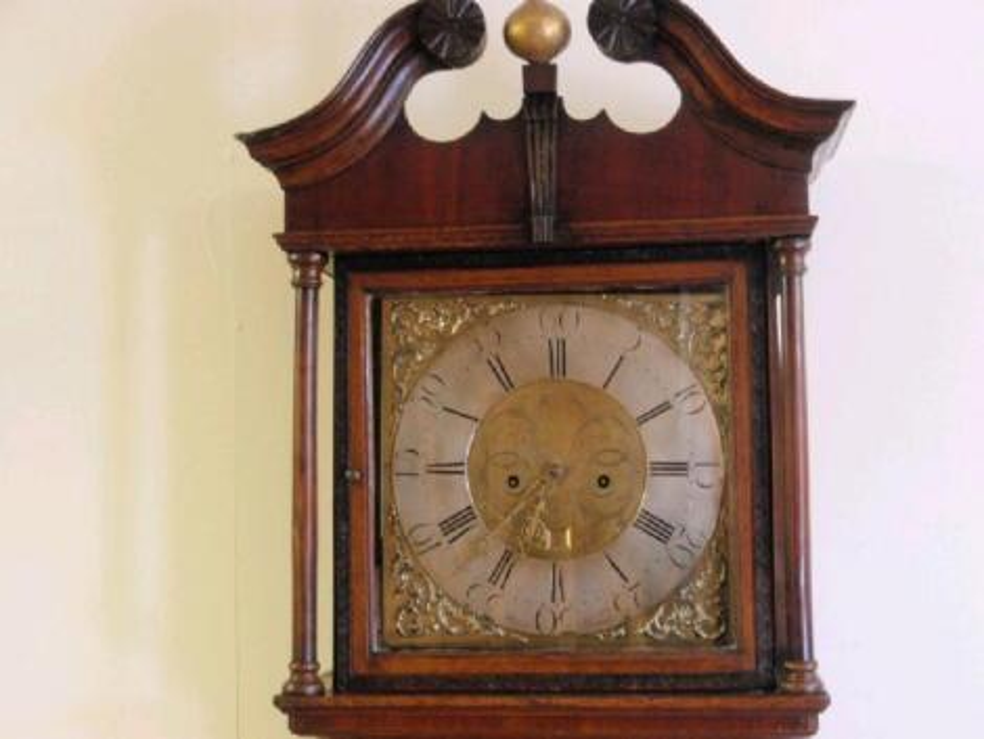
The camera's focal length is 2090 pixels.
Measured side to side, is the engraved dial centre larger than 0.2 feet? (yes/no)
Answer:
yes
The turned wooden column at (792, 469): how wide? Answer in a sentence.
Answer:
The real width of the turned wooden column at (792, 469) is roughly 0.1 feet.
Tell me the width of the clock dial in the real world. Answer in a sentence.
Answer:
The real width of the clock dial is roughly 1.0 feet.
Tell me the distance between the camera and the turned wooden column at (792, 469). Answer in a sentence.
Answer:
Measured from the camera, the turned wooden column at (792, 469) is 5.9 feet away.
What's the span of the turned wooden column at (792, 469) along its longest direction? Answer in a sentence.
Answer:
Judging from the image, the turned wooden column at (792, 469) is about 1.3 feet long.
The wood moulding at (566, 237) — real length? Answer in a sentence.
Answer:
Lengthwise, the wood moulding at (566, 237) comes in at around 1.5 feet.
